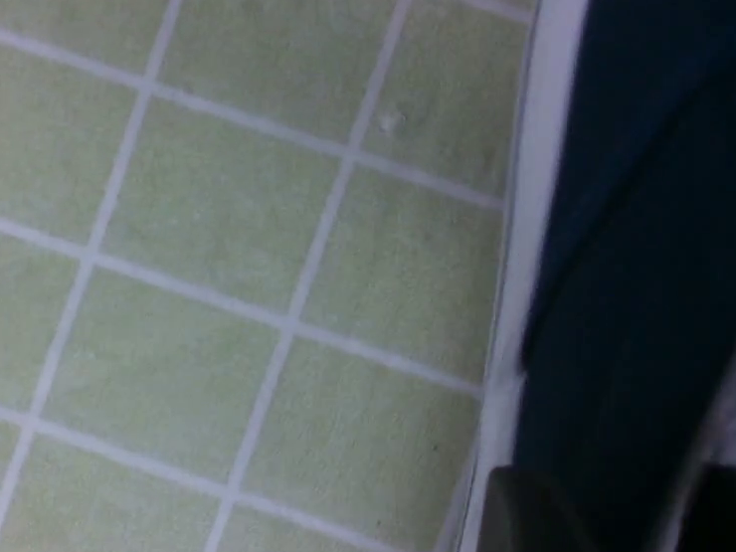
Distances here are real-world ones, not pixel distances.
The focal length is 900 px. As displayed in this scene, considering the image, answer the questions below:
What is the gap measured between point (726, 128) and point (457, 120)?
53 mm

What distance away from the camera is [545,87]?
0.203 m

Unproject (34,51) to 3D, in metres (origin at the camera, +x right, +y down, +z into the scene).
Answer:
(-0.075, -0.051, 0.198)

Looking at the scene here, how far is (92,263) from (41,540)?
6.4cm

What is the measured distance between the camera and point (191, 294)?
198 mm

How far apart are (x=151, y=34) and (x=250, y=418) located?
0.291 feet

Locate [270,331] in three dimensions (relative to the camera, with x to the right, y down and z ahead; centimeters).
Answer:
(-2.2, 1.2, 19.9)

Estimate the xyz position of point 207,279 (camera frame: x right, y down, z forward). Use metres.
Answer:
(-0.036, 0.001, 0.198)

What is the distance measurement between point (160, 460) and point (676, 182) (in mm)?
122

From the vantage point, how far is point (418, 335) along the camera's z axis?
20.1 centimetres

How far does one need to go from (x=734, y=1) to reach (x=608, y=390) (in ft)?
0.271

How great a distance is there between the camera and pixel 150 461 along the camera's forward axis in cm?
19.6

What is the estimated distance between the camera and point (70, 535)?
0.195m

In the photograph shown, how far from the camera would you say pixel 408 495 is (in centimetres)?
19.9

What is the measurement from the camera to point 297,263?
0.655 ft

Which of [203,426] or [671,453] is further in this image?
[203,426]

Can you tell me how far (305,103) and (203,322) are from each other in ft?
0.177

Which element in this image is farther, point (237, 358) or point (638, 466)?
point (237, 358)

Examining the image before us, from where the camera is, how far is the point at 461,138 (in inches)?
8.00

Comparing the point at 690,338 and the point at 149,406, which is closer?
the point at 690,338

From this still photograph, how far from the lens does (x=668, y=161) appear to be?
184 mm
